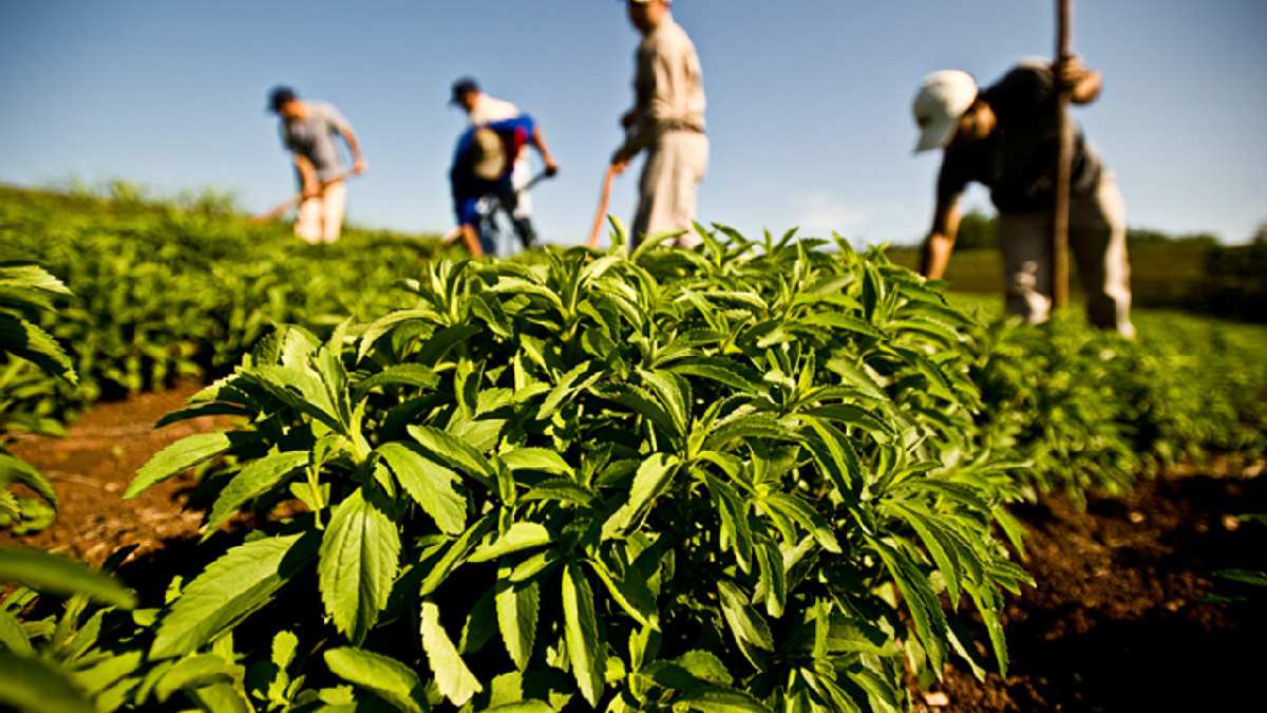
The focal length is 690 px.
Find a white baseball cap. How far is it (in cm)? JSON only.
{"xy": [942, 107], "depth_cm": 210.1}
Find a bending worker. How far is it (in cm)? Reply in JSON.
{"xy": [1025, 185], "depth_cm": 235.0}
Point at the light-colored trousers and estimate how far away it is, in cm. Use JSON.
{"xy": [1088, 257], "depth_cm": 248.0}
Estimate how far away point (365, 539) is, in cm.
76.0
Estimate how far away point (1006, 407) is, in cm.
153.8
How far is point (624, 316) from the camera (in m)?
0.911
